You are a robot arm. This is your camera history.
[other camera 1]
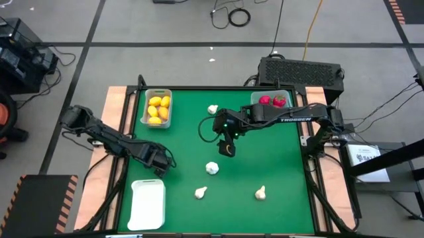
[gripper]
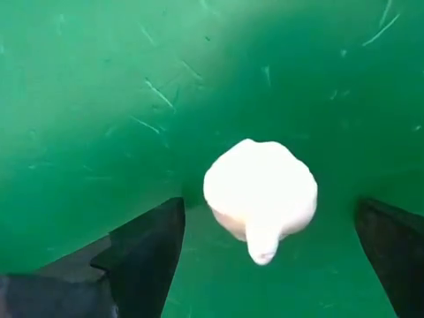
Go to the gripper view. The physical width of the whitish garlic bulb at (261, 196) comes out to 1.3 in.
